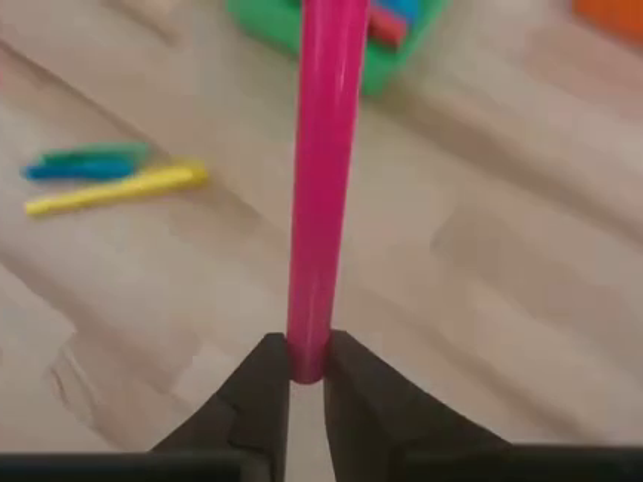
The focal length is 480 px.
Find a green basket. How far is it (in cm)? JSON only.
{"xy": [258, 21], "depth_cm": 34.5}
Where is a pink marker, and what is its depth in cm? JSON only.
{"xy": [320, 134], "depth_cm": 8.3}
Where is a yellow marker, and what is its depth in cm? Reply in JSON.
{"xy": [156, 180], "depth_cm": 34.5}
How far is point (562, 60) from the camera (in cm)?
34.2
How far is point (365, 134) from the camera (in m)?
0.346
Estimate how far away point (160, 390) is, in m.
0.325
